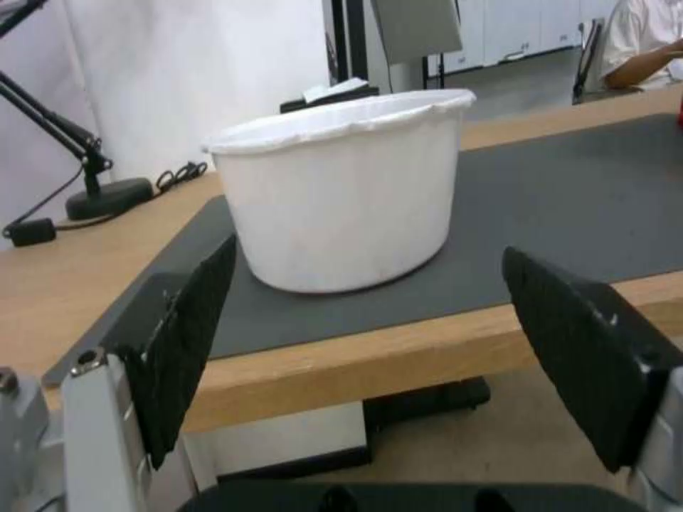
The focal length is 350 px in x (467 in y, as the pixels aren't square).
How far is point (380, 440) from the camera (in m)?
1.15
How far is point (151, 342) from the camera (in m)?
0.08
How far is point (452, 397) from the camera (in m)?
1.20
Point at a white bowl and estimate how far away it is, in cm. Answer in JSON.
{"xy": [340, 189], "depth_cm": 22.3}
